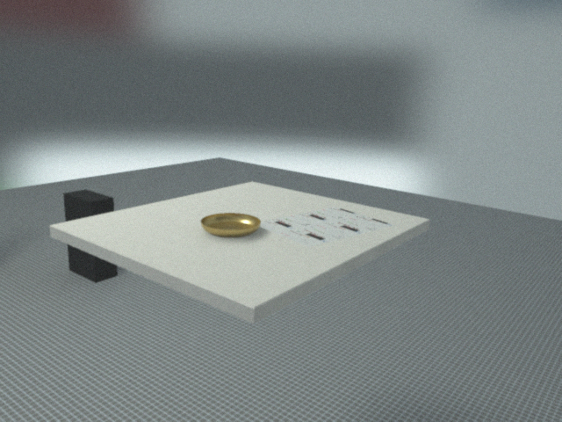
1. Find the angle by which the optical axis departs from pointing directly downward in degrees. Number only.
75
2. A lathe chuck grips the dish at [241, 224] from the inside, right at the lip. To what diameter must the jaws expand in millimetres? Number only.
137
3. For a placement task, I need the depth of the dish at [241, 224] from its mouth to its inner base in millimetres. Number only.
19
